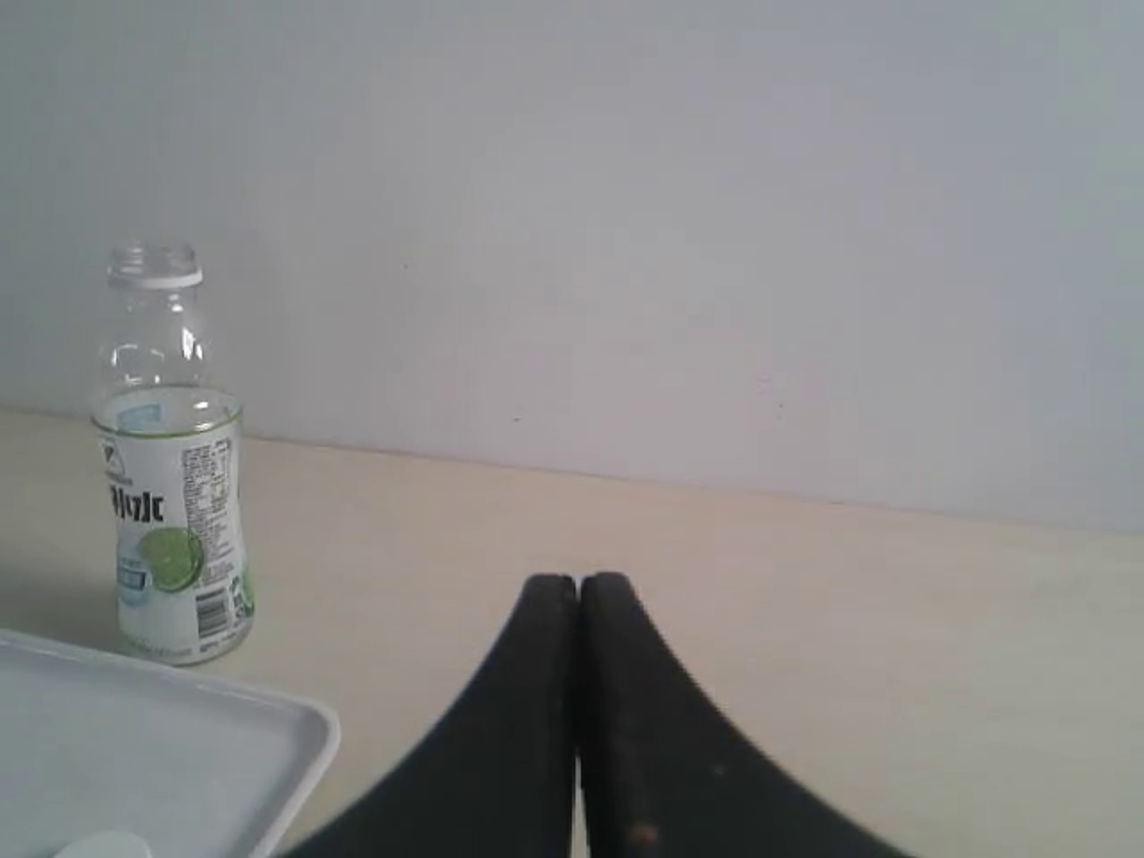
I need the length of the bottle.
around 220 mm
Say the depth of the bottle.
around 436 mm
